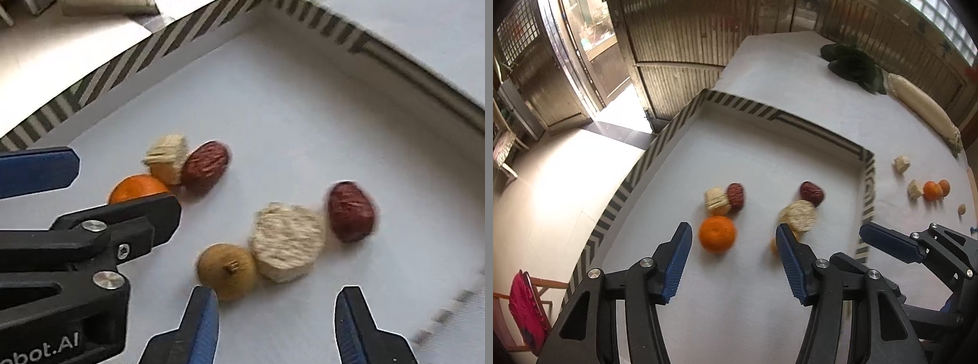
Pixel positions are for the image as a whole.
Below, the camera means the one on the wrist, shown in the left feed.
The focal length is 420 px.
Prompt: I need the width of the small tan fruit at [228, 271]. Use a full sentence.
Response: Side to side, the width of the small tan fruit at [228, 271] is about 2.3 cm.

